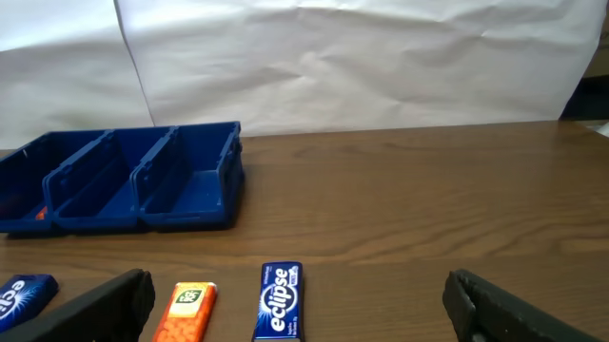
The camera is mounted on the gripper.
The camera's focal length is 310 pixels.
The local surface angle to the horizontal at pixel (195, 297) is 2°.
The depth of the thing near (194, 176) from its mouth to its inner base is 7.8 centimeters.
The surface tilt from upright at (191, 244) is 90°.
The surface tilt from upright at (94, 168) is 2°.
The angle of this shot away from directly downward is 60°.
